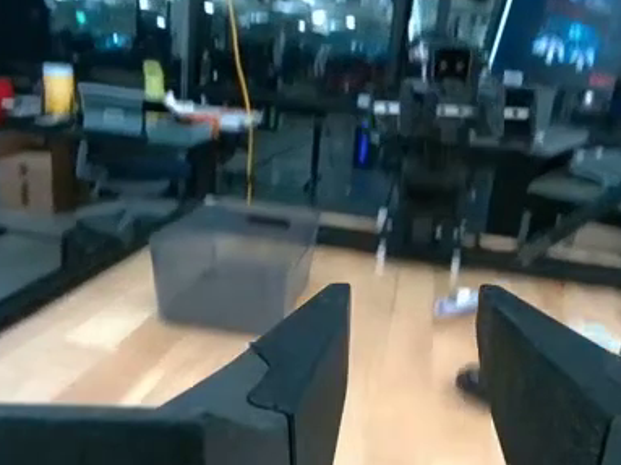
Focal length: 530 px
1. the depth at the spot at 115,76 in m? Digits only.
2.40
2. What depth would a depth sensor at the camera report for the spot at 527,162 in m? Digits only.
0.96
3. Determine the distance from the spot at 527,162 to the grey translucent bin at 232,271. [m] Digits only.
0.69
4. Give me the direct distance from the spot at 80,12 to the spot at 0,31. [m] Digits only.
0.45
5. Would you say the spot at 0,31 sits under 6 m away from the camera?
yes
